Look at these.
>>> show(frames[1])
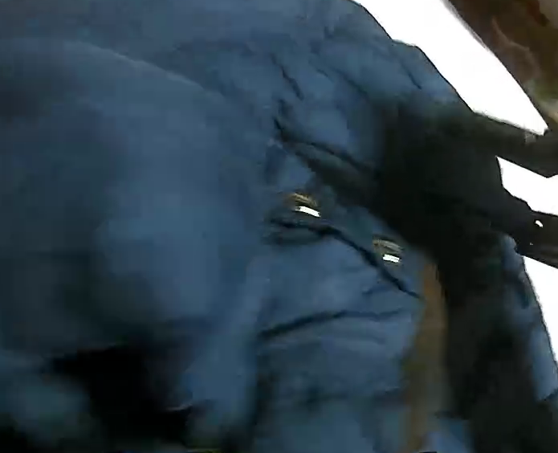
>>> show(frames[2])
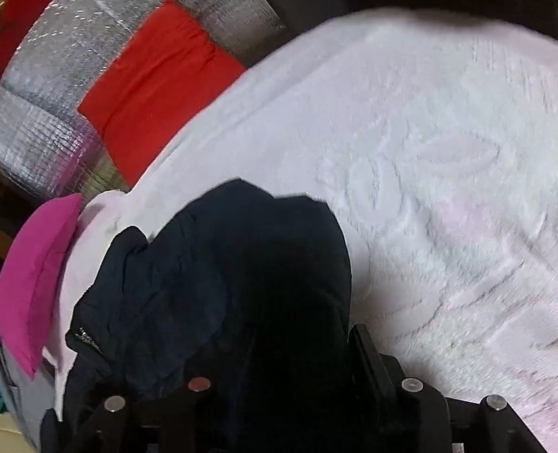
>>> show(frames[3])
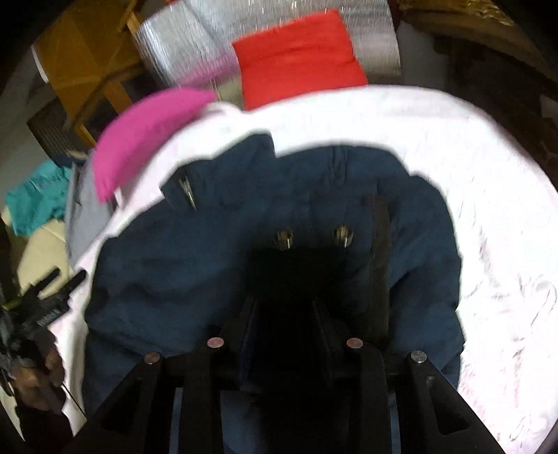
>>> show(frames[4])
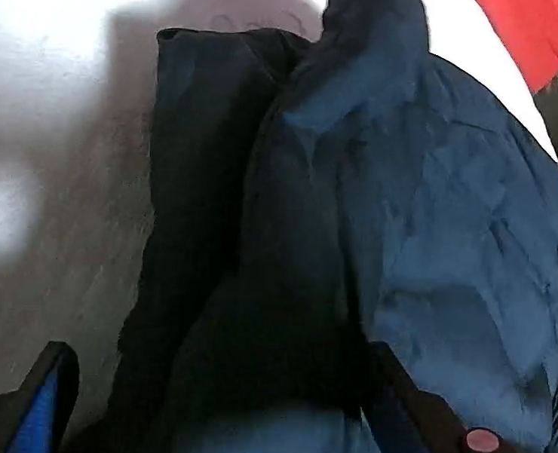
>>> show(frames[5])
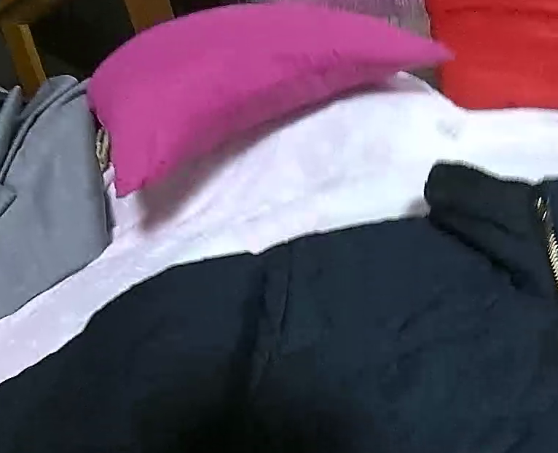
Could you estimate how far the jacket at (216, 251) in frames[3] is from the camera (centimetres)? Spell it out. Fifteen centimetres
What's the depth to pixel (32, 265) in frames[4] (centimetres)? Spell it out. Thirteen centimetres
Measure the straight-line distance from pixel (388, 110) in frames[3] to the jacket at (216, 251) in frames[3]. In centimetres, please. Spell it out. Thirty-six centimetres
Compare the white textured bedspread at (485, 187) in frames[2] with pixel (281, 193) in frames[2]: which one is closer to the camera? The white textured bedspread at (485, 187) in frames[2]
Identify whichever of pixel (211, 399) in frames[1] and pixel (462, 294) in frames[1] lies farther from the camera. Pixel (462, 294) in frames[1]
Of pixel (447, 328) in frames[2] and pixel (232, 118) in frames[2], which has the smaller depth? Pixel (447, 328) in frames[2]
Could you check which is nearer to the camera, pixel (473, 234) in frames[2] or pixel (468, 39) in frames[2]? Pixel (473, 234) in frames[2]
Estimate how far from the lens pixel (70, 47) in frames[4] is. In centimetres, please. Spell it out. Fifteen centimetres
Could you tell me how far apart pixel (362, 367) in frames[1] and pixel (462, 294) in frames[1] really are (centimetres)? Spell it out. Eight centimetres
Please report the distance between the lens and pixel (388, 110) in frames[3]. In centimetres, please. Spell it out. Twenty-nine centimetres
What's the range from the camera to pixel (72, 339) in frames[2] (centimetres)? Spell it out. Twenty-five centimetres
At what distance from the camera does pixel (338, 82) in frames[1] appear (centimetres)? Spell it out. Twenty-six centimetres
